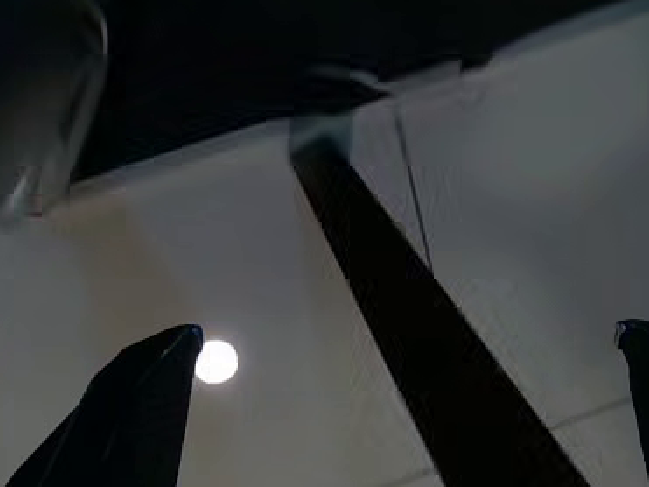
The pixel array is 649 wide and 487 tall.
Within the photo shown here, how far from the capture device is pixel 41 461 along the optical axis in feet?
0.265

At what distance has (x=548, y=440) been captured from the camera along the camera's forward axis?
0.433ft

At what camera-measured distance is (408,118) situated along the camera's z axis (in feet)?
2.141

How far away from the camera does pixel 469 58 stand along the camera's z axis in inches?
25.21

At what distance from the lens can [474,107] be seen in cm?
66.4

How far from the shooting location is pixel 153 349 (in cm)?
10.8

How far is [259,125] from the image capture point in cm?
62.2
